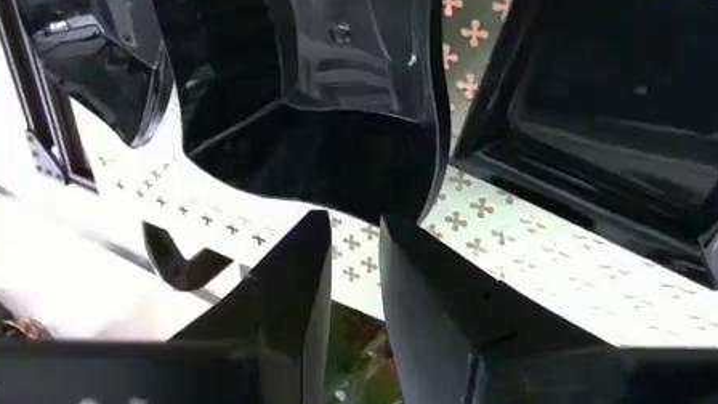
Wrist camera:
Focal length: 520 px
### Vertically, in the gripper's view, how far is the square black mini plate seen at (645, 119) from the jaws' center line? Roughly is fine. Don't use digits.
up twenty-two millimetres

### What's the approach distance from the fingertips to the square black mini plate? Roughly is fine. Don't use digits.
thirteen millimetres

### Give the horizontal offset in the image from the fingertips to the square black mini plate. Roughly is fine. Don't use digits.
right sixty-three millimetres

